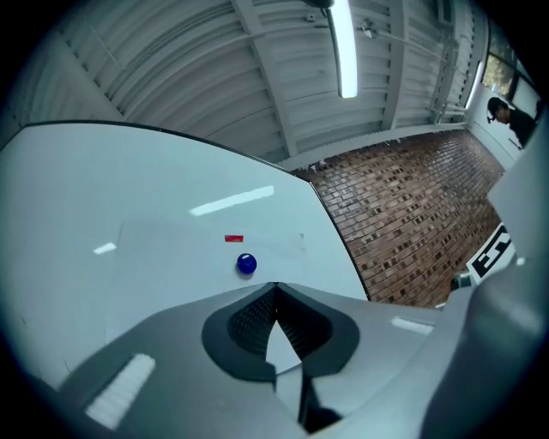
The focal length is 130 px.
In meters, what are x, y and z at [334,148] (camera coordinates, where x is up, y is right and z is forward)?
(0.861, 0.727, 1.376)

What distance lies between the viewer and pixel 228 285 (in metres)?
0.15

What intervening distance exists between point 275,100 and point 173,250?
4.869 feet

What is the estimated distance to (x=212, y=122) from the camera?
1.11 metres

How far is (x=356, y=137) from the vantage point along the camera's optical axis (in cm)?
135.8

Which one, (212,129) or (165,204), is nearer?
(165,204)

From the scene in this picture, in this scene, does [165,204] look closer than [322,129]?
Yes

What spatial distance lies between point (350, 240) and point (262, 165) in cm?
86.5

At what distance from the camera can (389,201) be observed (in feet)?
2.98

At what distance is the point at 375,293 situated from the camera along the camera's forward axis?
2.245 ft

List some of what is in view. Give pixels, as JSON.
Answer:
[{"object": "ribbed metal roof", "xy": [171, 69]}, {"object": "tube lamp", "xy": [346, 52]}]

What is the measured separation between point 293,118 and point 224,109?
77.9cm

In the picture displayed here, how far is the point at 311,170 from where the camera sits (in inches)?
51.98

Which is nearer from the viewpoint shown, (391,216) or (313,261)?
(313,261)

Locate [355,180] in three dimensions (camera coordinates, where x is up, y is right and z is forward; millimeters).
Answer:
(377, 782, 1099)

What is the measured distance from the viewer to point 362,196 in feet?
3.32

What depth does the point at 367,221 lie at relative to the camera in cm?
91.0

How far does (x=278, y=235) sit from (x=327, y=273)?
142mm
